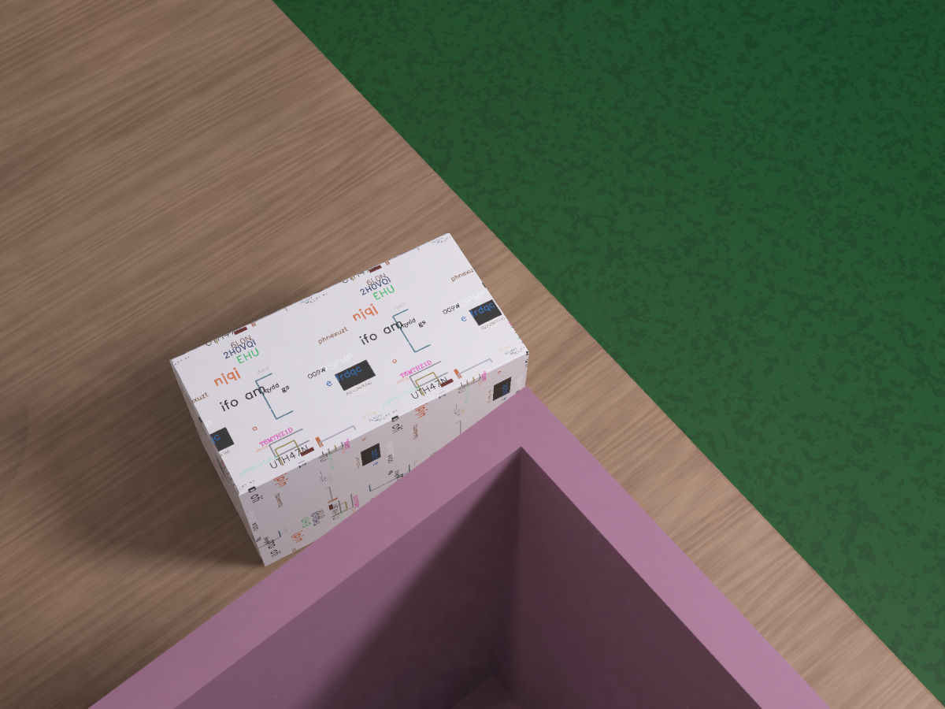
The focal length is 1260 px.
Prompt: For pixel (291, 298) and the box at (349, 391), whose distance to the camera is larger?
Response: Pixel (291, 298)

Prompt: For pixel (909, 628) and pixel (790, 112), whose distance to the camera is larger?
Response: Pixel (790, 112)

Prompt: For pixel (819, 700) and pixel (364, 474), whose distance to the camera is larger?
Response: Pixel (364, 474)

Prompt: Please report the distance between the lens and pixel (204, 617). In centimeters, please.
Response: Roughly 51.3 cm

